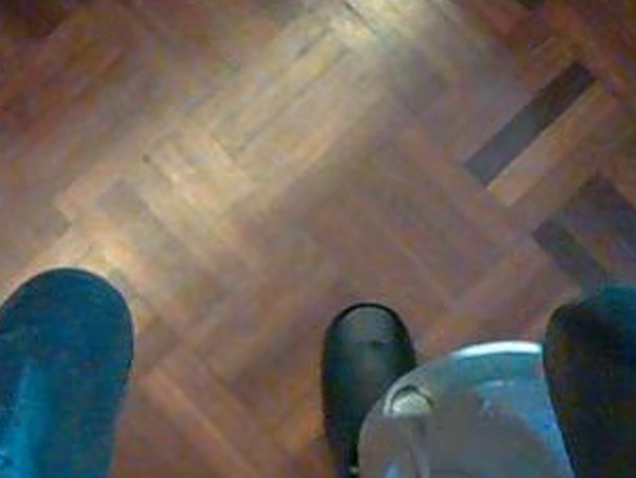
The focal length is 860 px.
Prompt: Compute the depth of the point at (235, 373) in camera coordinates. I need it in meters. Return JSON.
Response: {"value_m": 0.639}

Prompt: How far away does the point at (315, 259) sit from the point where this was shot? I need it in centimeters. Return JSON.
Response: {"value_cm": 65.3}

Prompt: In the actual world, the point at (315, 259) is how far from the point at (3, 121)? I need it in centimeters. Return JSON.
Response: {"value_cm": 26.8}

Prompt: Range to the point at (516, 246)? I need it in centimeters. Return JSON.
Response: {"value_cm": 66.0}

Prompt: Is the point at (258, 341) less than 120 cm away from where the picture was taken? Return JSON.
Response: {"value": true}

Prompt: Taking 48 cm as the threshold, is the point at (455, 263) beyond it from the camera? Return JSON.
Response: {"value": true}

